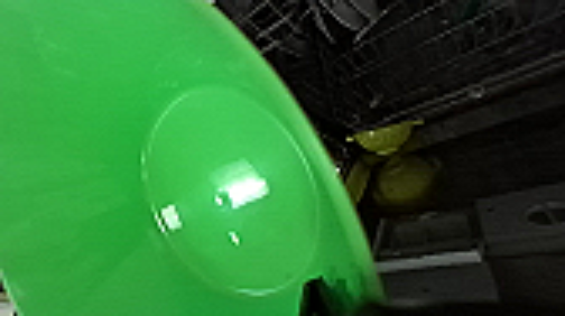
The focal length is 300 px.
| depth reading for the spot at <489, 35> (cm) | 59 |
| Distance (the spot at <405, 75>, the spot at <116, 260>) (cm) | 70 |
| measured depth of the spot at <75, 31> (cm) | 13 |
